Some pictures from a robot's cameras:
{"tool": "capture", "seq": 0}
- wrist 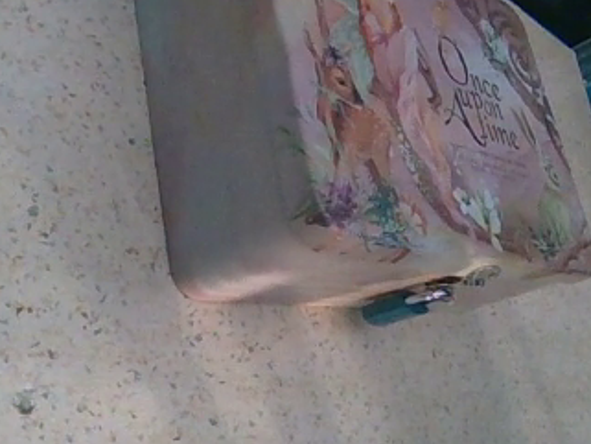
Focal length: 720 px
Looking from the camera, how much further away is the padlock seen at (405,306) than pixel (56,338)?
9.9cm

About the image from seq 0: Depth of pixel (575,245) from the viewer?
40.1cm

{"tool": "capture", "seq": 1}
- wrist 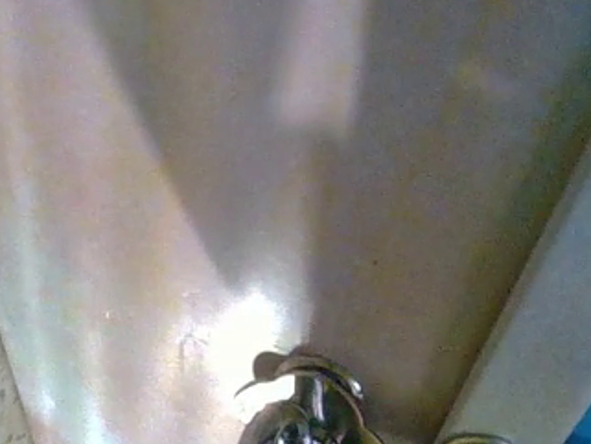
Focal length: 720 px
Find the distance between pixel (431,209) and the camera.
6.5cm

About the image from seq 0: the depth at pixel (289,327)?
34.2cm

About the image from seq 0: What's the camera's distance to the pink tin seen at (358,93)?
29.2cm

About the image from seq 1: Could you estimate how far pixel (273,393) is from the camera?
9.1cm

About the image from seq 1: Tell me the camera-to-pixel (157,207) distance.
7.8cm

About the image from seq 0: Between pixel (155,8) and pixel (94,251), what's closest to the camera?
pixel (94,251)

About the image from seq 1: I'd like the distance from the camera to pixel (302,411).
8.4cm

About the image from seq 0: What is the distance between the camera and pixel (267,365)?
32.3cm

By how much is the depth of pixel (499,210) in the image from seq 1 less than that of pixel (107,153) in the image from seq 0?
23.6cm

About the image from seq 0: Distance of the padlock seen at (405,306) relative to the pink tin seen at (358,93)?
11.3cm

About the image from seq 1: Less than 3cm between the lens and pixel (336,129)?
no

